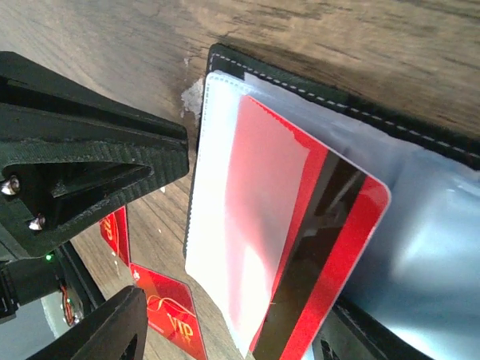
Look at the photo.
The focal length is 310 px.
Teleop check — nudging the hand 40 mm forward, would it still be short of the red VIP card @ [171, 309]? yes
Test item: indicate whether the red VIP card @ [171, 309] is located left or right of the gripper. left
